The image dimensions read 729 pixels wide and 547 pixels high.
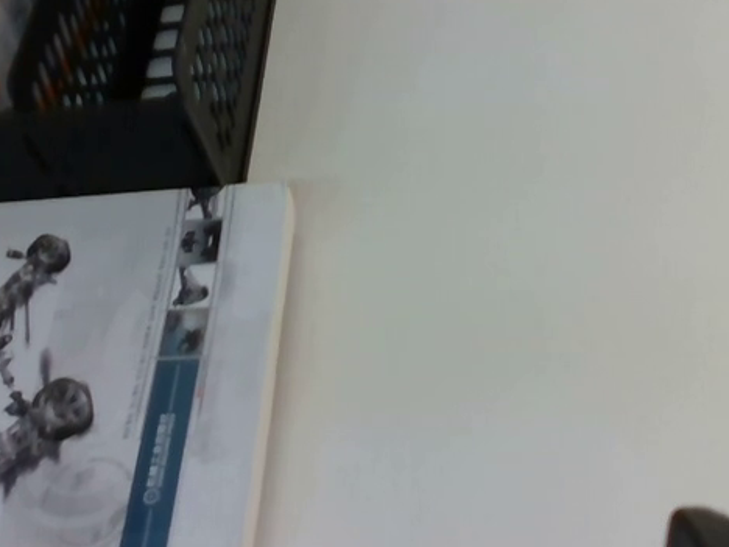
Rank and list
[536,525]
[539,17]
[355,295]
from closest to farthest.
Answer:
[536,525], [355,295], [539,17]

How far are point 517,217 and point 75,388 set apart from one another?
0.230 metres

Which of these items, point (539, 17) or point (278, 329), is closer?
point (278, 329)

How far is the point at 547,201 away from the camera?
0.482 m

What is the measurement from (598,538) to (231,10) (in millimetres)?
330

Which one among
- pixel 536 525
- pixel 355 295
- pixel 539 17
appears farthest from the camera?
pixel 539 17

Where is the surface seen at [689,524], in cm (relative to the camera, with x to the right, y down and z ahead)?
(3.7, 2.9, 10.8)

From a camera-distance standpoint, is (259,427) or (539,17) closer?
(259,427)

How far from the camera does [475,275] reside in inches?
18.31

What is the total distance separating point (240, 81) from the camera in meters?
0.529

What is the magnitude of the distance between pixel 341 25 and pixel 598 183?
19.4 centimetres

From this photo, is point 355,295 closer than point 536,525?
No

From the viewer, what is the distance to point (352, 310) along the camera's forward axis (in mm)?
466

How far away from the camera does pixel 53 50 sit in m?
0.505

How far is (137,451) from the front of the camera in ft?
1.340

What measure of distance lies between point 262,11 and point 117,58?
90 mm

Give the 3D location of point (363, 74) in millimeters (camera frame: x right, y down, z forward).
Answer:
(-1, -115, 555)

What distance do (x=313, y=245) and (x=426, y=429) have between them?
0.122 meters

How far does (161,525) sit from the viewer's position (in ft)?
1.273

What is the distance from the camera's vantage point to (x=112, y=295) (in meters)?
0.457

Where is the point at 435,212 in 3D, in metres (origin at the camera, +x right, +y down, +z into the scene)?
(0.037, -0.031, 0.491)

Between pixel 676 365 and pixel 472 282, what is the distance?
0.102m

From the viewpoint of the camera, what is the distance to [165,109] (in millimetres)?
441
